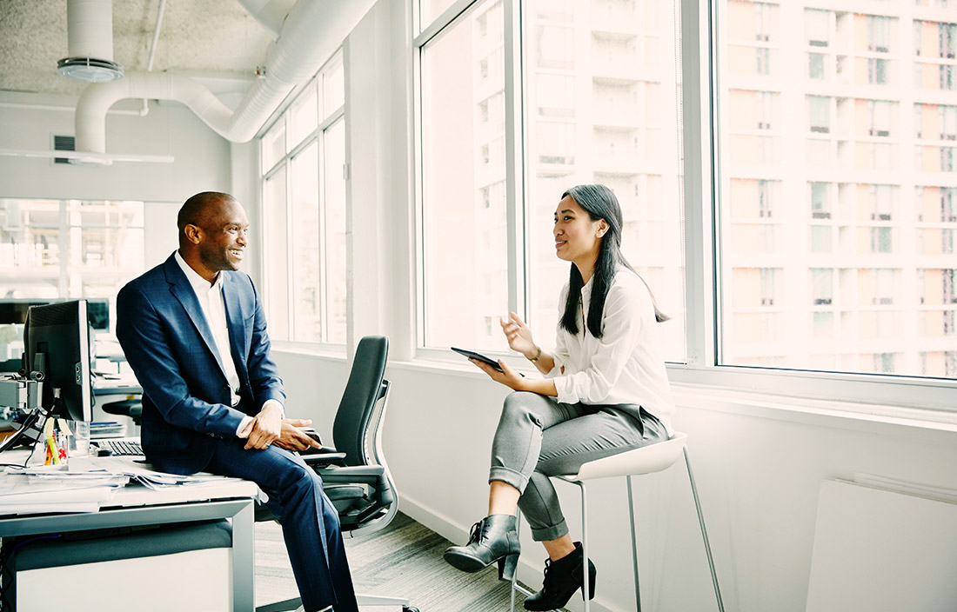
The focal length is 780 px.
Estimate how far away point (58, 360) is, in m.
2.465
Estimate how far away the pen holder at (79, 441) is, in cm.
259.2
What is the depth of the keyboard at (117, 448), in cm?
256.4
